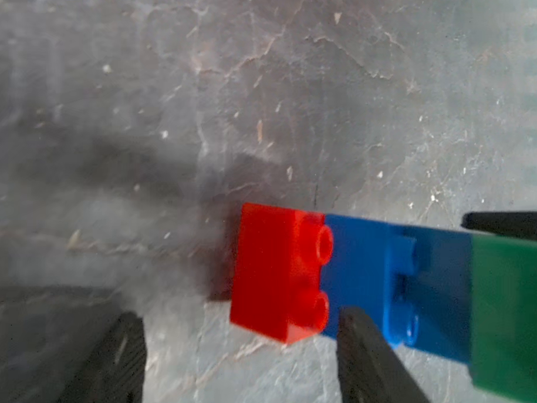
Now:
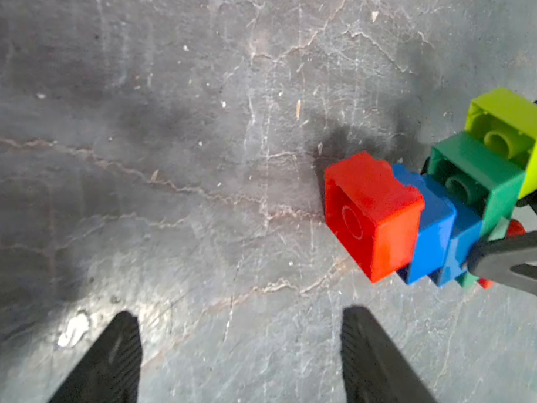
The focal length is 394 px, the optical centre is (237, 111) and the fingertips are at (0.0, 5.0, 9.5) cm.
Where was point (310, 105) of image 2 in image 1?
[273, 124]
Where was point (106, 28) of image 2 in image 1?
out of view
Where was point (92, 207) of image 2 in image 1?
out of view
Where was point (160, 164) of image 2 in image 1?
[81, 222]
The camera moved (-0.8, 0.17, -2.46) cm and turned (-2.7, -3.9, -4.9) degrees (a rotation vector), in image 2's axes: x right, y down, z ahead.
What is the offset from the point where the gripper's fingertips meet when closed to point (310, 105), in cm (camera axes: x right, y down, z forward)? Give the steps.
In image 1: (273, 124)
Lens distortion: small
Corrected for the turn = (273, 124) rotated by (2.7, 3.9, 4.9) degrees = (300, 110)
Shift in x = 300 - 310 = -10 px
Pixels from centre = 300 - 237 = 63 px
Depth = (focal length * move right - pixels from centre * move ahead) / shift = (394 * (-0.8) - 63 * (-2.46)) / (-10) = (-315.2 - (-154.98)) / (-10) = -160.22 / (-10) = 16.0 cm
Right of the camera = (x - centre x) * depth / focal length = (310 - 237) * 16.0 / 394 = 3.0 cm
Down from the camera = (y - centre y) * depth / focal length = (105 - 111) * 16.0 / 394 = -0.2 cm
From the fingertips = (right, down, depth) - fingertips = (3.0, -0.2, 16.0) - (0.0, 5.0, 9.5) = (3.0, -5.2, 6.5) cm
Would closing now pinch that exact spot? no
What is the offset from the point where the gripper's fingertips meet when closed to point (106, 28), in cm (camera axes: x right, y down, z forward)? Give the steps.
In image 1: out of view, so can't triangulate
Depth ~ 10.4 cm
Right of the camera = (x - centre x) * depth / focal length = (106 - 237) * 10.4 / 394 = -3.5 cm
Down from the camera = (y - centre y) * depth / focal length = (28 - 111) * 10.4 / 394 = -2.2 cm
From the fingertips = (right, down, depth) - fingertips = (-3.5, -2.2, 10.4) - (0.0, 5.0, 9.5) = (-3.5, -7.2, 0.9) cm
Would closing now pinch that exact spot? no
